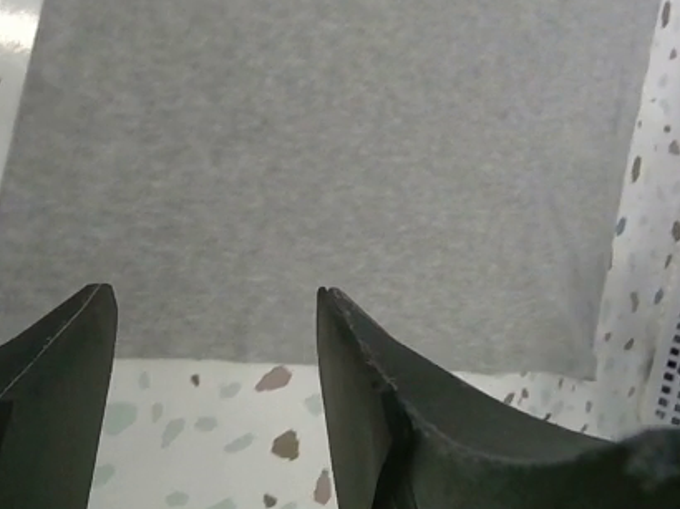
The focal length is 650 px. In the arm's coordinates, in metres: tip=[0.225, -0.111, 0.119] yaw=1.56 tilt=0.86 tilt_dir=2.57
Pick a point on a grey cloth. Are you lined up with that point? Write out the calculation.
Grey cloth: at (340, 57)
Spot straight below the gripper: (60, 217)
Error right in the picture ~ 0.138 m
Error up in the picture ~ 0.064 m
Picture right, in the arm's axes = (cos(yaw), sin(yaw)) = (cos(1.56), sin(1.56)) = (0.011, 1.000)
Picture up, in the arm's axes = (-sin(yaw), cos(yaw)) = (-1.000, 0.011)
Move = error right * picture right + error up * picture up = 0.138 * (0.011, 1.000) + 0.064 * (-1.000, 0.011) = (-0.062, 0.139) m
New position = tip + move = (0.225, -0.111) + (-0.062, 0.139) = (0.163, 0.028) m
Distance to move = sqrt((-0.062)**2 + 0.139**2) = 0.152 m
Lined up (within 0.02 m)? 0.152 >= 0.02, so no
